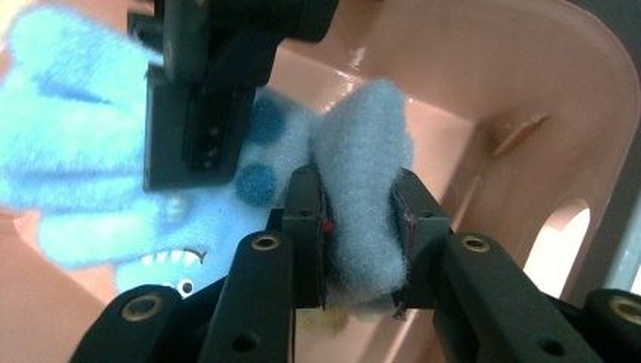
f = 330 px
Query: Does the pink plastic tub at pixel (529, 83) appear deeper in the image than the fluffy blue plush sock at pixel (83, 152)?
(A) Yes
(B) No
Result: (A) Yes
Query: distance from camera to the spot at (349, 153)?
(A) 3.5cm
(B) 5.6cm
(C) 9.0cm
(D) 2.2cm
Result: (C) 9.0cm
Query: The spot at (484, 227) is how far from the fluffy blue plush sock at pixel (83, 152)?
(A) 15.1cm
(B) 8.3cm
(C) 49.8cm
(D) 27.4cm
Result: (A) 15.1cm
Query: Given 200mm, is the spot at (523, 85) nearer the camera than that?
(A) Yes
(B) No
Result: (A) Yes
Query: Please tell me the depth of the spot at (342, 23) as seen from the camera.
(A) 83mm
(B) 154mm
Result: (B) 154mm
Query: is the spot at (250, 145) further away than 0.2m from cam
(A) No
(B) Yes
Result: (A) No
